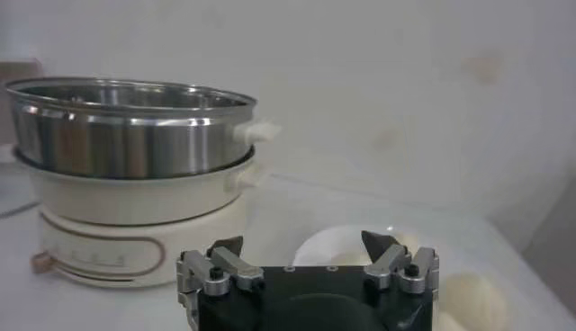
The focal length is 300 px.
How much distance separates the camera from the surface at column 412, row 113? [millimetres] Reply in plain English. Approximately 627mm.
In this picture, how far from the camera is the surface at column 523, row 243? [millimetres] Reply in plain English. About 658mm.
How far is the surface at column 400, row 91 from the surface at column 412, row 113? [millimetres] Reply in plain English. Looks like 55mm.
